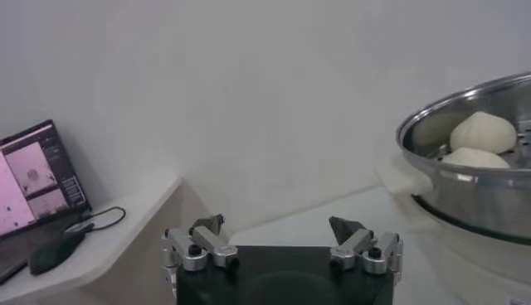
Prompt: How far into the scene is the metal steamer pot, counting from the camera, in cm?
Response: around 23.9 cm

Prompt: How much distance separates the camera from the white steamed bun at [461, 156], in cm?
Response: around 31.1 cm

